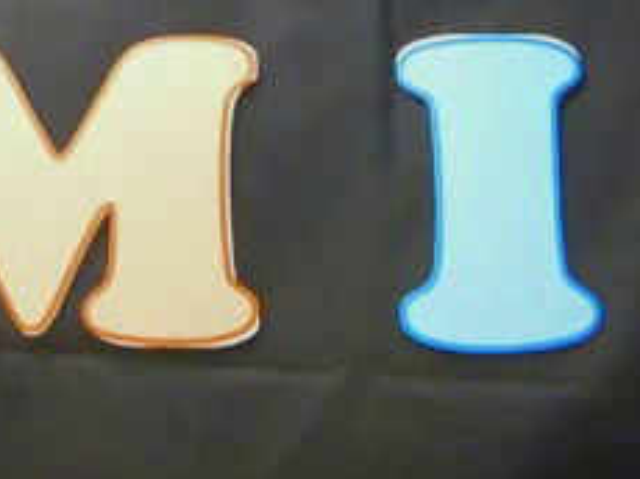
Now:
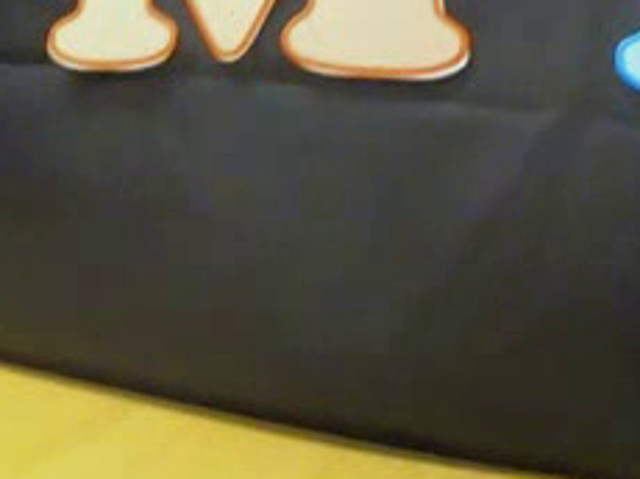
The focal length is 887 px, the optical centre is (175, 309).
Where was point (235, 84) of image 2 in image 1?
[39, 357]
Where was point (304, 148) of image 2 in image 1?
[108, 415]
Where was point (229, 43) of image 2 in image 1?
[32, 317]
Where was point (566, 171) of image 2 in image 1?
[355, 425]
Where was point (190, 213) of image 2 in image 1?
[1, 474]
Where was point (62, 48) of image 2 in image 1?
out of view
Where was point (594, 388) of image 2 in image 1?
out of view
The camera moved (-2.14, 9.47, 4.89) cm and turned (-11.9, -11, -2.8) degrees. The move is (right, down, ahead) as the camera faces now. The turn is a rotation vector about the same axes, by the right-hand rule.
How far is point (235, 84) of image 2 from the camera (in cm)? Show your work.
In image 1: (39, 357)
Lens distortion: too large to triangulate
Depth by eye ≈ 73.7 cm
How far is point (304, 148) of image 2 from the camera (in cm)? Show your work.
In image 1: (108, 415)
Lens distortion: too large to triangulate
Depth by eye ≈ 73.1 cm
